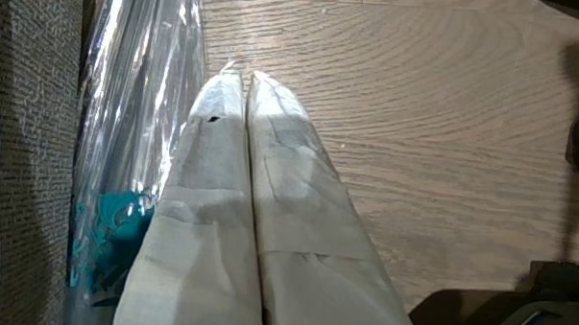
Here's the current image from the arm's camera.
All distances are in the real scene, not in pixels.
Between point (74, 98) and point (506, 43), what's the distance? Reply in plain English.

Roughly 42.9 centimetres.

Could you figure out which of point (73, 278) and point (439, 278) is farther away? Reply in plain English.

The farther one is point (439, 278).

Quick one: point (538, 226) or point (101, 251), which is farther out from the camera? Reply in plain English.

Point (538, 226) is more distant.

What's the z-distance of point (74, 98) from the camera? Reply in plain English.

That's 45.9 centimetres.

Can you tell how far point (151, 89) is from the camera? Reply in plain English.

57.4 centimetres or so.

